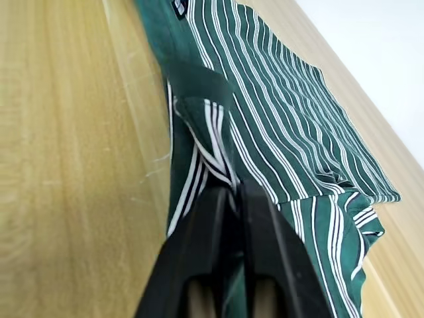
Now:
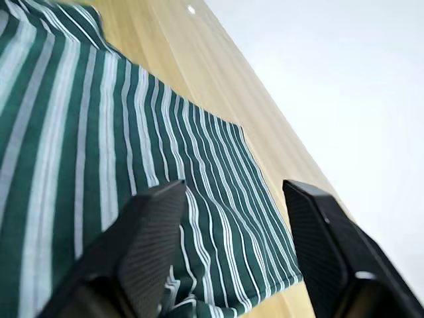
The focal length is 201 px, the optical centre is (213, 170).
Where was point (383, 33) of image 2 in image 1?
out of view
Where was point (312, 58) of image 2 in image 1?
out of view
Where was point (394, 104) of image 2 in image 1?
out of view
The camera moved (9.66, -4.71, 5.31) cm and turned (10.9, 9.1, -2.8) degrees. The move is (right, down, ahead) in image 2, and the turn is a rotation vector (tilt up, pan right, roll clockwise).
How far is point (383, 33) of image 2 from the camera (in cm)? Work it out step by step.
Match in image 1: out of view, so can't triangulate
Depth ~ 50.9 cm
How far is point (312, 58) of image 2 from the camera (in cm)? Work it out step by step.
Match in image 1: out of view, so can't triangulate
Depth ~ 62.8 cm
